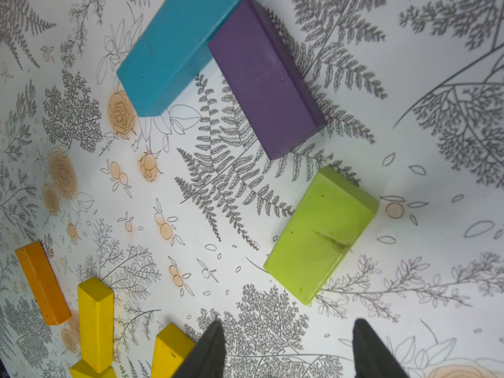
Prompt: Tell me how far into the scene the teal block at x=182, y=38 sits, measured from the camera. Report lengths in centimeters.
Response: 13.0

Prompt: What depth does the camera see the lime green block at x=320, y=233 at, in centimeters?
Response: 12.2

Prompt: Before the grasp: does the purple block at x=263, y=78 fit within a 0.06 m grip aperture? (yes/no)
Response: yes

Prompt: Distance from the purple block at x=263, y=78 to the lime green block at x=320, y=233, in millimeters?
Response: 70

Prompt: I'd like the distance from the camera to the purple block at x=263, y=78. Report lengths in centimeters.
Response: 11.5

